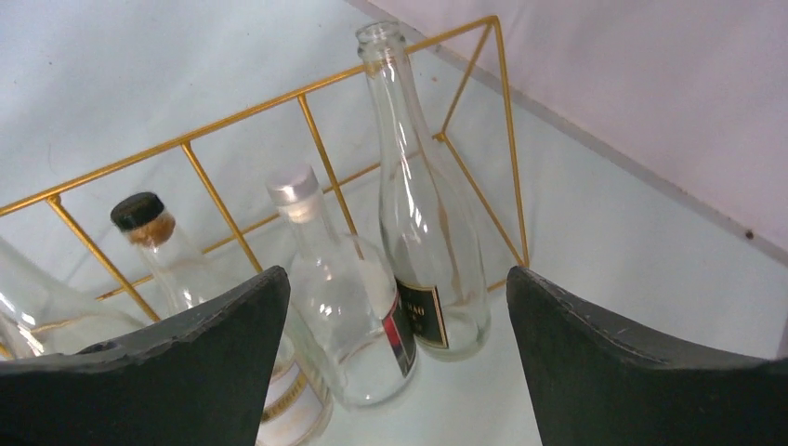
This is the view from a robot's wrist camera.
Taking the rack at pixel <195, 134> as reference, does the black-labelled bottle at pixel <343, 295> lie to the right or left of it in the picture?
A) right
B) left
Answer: A
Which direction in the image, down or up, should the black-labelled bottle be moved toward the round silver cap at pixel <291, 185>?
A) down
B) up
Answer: B
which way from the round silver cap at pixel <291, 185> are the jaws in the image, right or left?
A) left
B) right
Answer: B
